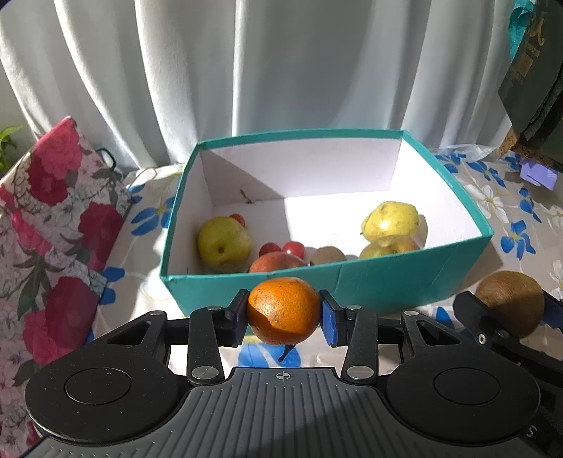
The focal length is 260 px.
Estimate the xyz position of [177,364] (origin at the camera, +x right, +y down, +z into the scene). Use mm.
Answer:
(-103, 130, 223)

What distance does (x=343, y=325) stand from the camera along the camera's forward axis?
0.101 metres

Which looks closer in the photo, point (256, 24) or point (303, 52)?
point (256, 24)

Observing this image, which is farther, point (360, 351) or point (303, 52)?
point (303, 52)

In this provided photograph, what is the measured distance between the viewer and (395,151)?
1.124ft

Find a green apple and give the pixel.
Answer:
(223, 243)

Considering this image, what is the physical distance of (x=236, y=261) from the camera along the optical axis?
27.5cm

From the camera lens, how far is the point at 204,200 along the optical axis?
33.0 centimetres

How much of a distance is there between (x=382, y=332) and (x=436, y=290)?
189 millimetres

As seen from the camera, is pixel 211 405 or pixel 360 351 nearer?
pixel 211 405

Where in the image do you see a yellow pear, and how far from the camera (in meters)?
[391,220], 0.281 meters

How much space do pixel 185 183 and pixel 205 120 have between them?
0.678 feet

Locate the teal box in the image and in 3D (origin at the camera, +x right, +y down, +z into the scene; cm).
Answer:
(352,282), at (5.3, 3.7, 18.8)

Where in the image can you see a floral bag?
(53, 254)

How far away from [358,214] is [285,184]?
0.367 ft

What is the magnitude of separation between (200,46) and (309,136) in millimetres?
227

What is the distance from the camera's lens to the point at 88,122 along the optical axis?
381mm

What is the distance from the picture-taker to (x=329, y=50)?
357 mm

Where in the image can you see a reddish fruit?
[276,262]

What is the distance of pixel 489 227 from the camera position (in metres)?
0.187

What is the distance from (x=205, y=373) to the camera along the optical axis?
6.1cm

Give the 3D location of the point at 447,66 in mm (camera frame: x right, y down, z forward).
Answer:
(321, -320, 357)
